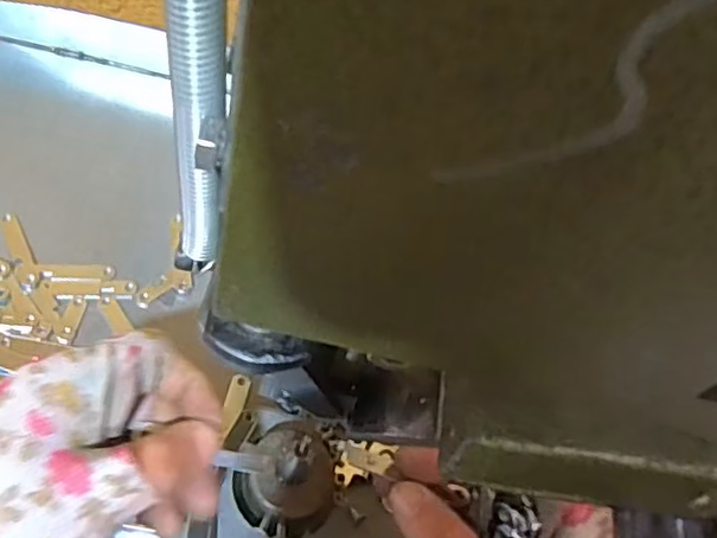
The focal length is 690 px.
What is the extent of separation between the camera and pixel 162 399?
265mm

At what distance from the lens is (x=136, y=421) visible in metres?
0.259

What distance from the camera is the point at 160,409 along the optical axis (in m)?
0.263

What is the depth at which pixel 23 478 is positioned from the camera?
0.688 ft

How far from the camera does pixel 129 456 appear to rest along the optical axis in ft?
0.748

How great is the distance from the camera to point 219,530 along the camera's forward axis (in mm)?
322

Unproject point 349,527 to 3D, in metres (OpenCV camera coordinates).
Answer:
(-0.008, 0.121, 0.336)

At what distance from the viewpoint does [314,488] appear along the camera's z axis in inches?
13.00

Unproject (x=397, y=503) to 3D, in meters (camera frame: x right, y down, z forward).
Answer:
(0.012, 0.089, 0.277)

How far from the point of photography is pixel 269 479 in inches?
12.79

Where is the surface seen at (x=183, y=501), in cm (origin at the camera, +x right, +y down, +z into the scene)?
(-6.6, 8.6, 25.3)

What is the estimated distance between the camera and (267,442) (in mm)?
330
